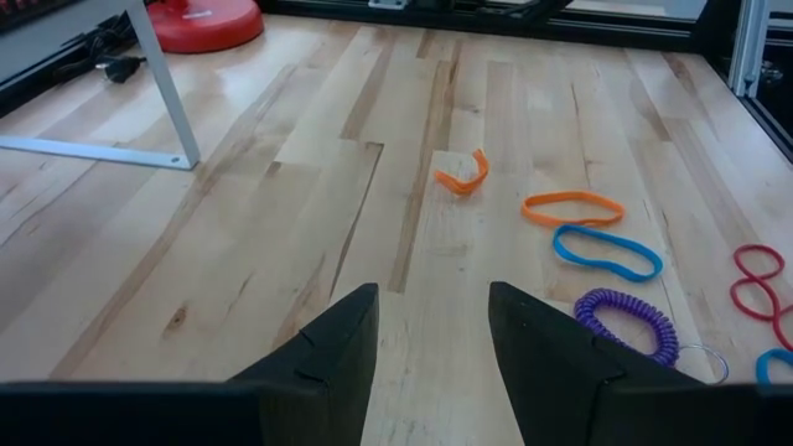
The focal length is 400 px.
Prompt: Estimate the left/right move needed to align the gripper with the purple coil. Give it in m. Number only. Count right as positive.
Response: 0.115

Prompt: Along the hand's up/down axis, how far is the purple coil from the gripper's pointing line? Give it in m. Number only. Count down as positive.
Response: 0.070

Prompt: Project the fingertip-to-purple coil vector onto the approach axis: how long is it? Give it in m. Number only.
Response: 0.123

